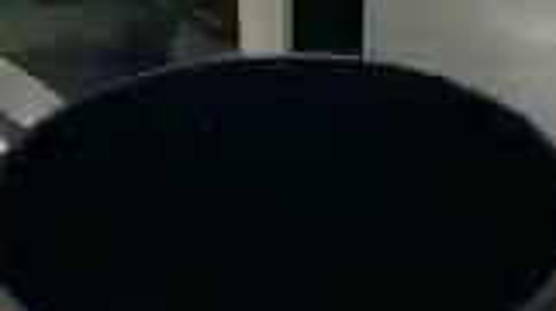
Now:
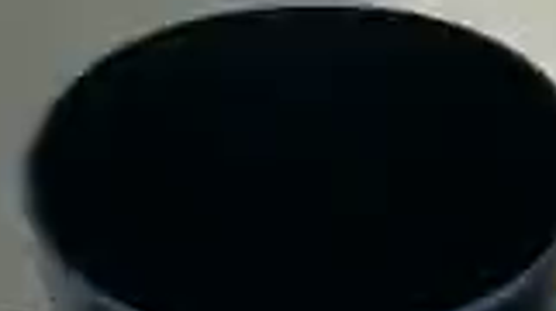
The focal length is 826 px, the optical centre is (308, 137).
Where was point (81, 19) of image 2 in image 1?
out of view
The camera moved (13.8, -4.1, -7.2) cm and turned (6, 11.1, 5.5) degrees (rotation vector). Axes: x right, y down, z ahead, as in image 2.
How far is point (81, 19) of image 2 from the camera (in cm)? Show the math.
Match in image 1: out of view, so can't triangulate
Estimated depth ≈ 38.6 cm
